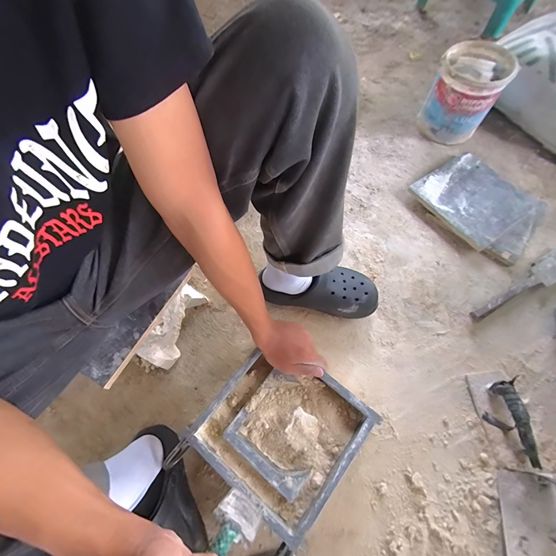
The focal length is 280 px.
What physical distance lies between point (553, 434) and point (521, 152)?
0.807 meters

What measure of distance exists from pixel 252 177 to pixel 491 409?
0.677m

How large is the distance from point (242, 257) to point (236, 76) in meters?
0.174

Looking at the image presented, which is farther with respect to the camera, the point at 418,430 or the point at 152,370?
the point at 152,370

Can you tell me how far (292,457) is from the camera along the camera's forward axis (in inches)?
18.39

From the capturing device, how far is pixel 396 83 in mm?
1086

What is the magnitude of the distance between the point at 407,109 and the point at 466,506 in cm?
111.1

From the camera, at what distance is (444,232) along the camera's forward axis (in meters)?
0.764

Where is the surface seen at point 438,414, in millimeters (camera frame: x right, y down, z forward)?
(341, 290, 594)

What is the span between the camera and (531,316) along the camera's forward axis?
0.683 meters

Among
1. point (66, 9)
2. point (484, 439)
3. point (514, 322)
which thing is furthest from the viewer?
point (514, 322)

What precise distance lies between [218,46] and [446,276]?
2.310ft

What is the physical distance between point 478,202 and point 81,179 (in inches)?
36.12

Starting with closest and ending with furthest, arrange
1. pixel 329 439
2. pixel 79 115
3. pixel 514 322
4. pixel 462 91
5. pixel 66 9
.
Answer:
pixel 66 9
pixel 79 115
pixel 329 439
pixel 514 322
pixel 462 91

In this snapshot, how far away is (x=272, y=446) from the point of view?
47.1 centimetres

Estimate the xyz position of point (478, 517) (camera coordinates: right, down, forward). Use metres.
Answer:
(0.376, 0.448, 0.522)

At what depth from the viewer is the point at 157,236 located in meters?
0.347

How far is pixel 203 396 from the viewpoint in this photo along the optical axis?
1.980ft

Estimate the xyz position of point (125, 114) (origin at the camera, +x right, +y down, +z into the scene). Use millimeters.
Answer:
(-116, -124, 213)

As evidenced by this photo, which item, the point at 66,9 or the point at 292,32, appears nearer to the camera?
the point at 66,9

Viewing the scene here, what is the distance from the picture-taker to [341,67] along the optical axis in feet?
0.736

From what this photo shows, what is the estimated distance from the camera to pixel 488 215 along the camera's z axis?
0.759 m
